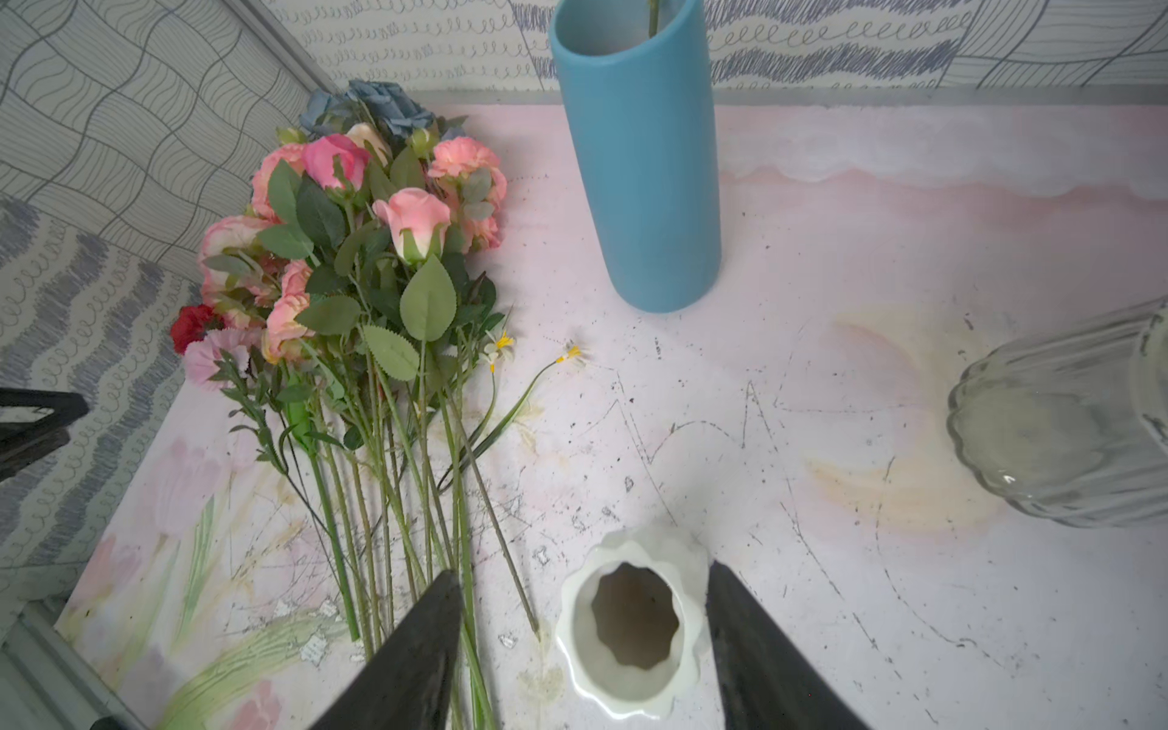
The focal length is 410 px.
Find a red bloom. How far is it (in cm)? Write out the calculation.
Position in the image: (188, 330)
Edges: (173, 344), (207, 306)
Span in the image = sqrt((207 - 173)^2 + (344 - 306)^2) = 51 px
Real span: about 5.7 cm
Depth = focal length * real span / span in the image = 410 * 5.7 / 51 = 45.8 cm
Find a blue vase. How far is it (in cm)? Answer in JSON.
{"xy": [634, 82], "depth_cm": 18.2}
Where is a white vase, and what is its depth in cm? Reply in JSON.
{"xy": [630, 662], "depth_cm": 14.7}
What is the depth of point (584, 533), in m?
0.326
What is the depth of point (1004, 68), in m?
0.345
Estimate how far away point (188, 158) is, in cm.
53.1
